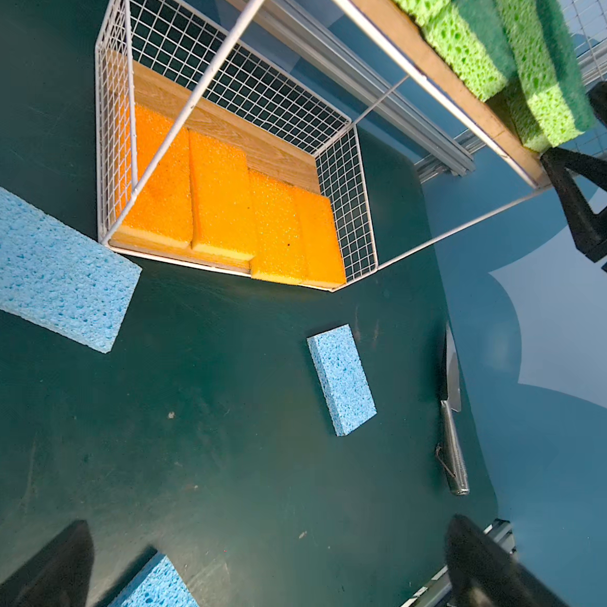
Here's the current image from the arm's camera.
State the distance between the gripper fingertips and the green sponge located at (531, 20).
A) 15.6 inches
B) 6.9 inches
C) 10.4 inches
C
